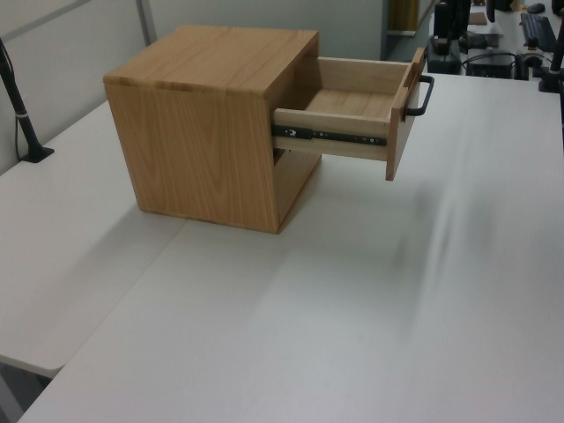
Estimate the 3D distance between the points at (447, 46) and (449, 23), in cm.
4.3
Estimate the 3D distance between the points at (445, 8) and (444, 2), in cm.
2.7
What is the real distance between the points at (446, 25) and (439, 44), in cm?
4.9
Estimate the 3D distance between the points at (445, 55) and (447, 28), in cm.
6.5
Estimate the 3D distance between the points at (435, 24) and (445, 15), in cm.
2.3
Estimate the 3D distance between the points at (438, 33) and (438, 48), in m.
0.041
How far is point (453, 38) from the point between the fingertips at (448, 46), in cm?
4.1
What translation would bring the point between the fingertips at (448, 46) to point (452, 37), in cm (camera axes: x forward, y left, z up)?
2.6, -1.7, 2.6
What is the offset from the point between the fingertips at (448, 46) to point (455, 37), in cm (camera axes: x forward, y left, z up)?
2.4, -2.2, 2.6
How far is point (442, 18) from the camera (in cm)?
99.4
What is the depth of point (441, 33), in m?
1.010
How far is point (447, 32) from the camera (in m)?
1.005
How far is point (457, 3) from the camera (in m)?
1.015
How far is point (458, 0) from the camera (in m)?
1.019
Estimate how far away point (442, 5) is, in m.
0.984
